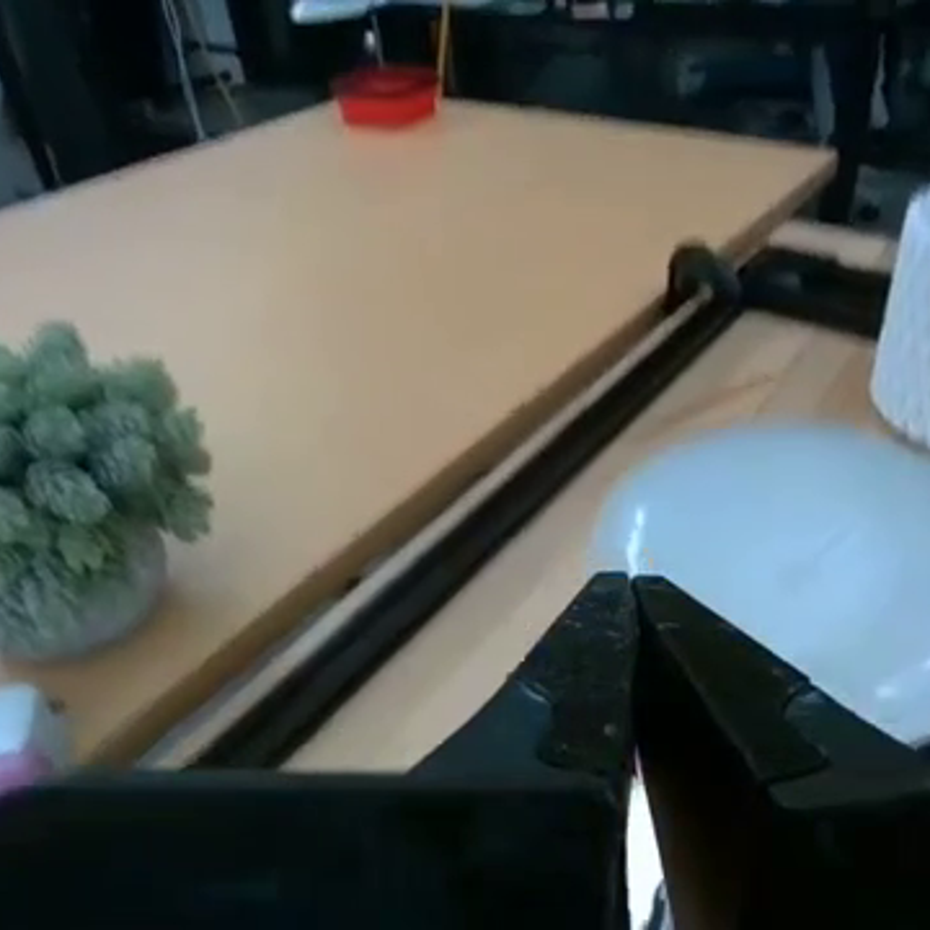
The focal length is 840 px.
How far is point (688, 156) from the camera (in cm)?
95.0
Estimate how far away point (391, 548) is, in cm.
45.8
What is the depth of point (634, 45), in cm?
211.7
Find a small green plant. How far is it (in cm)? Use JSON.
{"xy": [34, 455], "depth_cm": 31.8}
